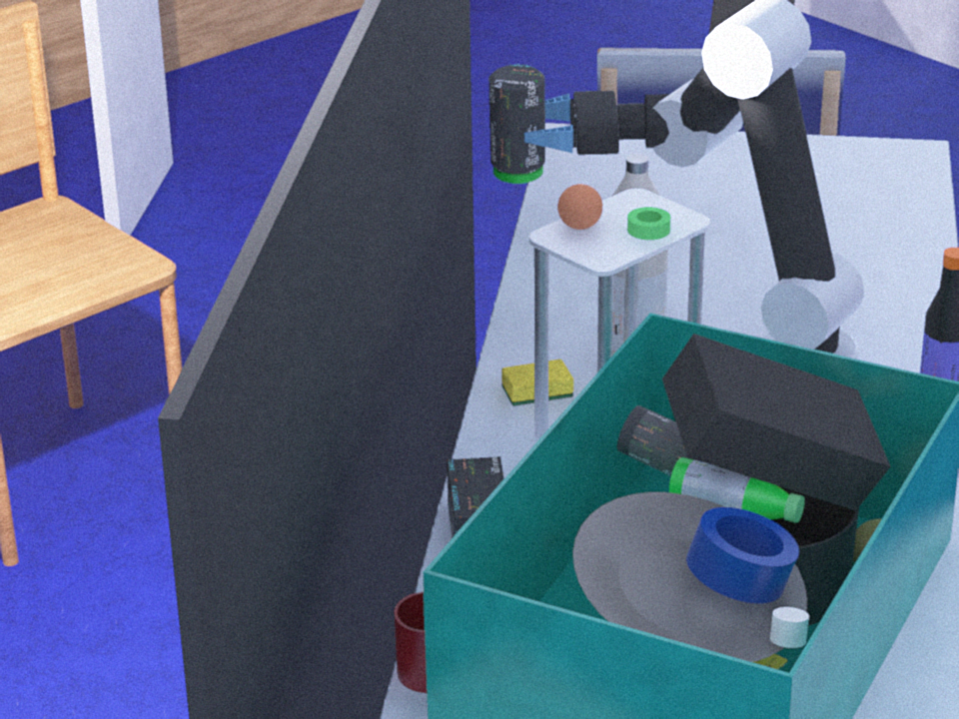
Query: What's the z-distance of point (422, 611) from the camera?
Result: 251 cm
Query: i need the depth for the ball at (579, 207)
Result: 276 cm
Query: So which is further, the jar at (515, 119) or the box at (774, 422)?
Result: the jar
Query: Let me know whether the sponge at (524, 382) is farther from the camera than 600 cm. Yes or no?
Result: no
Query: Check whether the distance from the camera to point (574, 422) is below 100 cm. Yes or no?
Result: no
